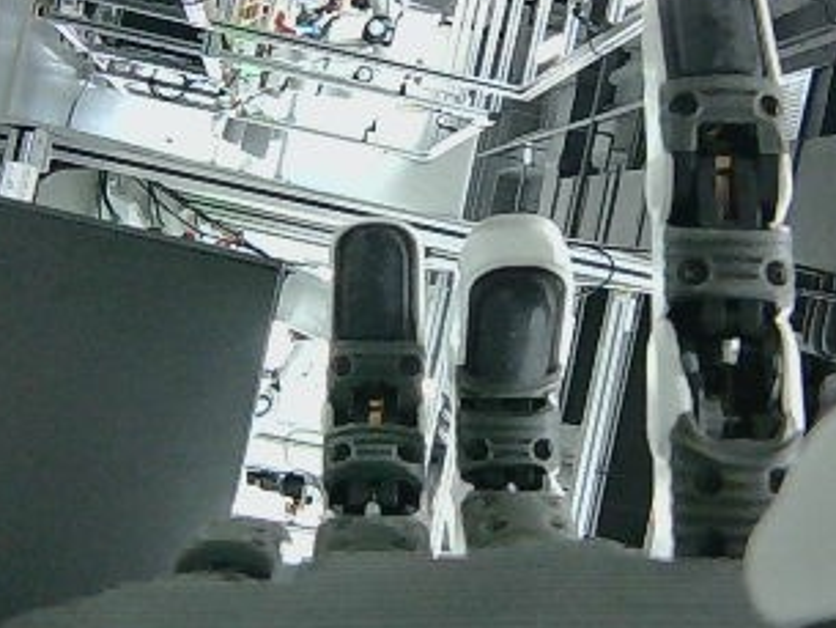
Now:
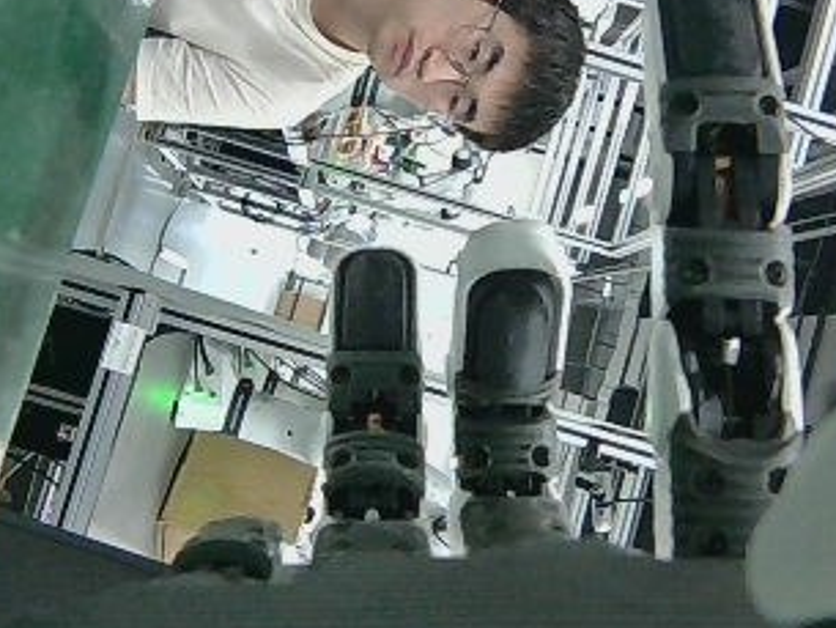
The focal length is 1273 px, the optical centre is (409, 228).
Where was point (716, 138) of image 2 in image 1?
moved
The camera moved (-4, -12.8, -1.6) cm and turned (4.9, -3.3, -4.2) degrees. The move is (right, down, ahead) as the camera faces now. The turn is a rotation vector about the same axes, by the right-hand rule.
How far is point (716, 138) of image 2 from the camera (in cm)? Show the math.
Same point in image 1: it moved, so can't triangulate
Depth ≈ 18.6 cm
